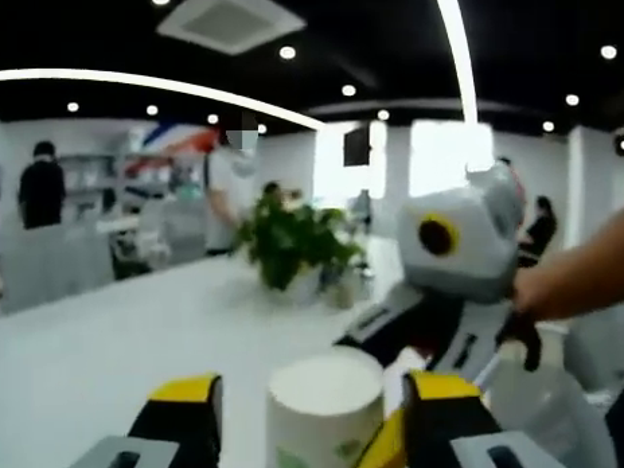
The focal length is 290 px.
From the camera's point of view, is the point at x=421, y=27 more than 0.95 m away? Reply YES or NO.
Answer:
YES
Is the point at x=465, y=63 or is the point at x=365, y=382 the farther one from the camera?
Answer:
Depth comparison of the point at x=465, y=63 and the point at x=365, y=382: the farther is the point at x=465, y=63.
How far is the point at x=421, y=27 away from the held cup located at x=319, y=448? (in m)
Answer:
The estimated distance from the held cup located at x=319, y=448 to the point at x=421, y=27 is 3.27 m.
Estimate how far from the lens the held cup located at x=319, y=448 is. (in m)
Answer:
The estimated depth of the held cup located at x=319, y=448 from the camera is 0.09 m.
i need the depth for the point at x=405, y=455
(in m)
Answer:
The point at x=405, y=455 appears at a camera distance of 0.09 m.
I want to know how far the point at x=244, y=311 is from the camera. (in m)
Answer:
From where the picture was taken, the point at x=244, y=311 is about 0.78 m away.
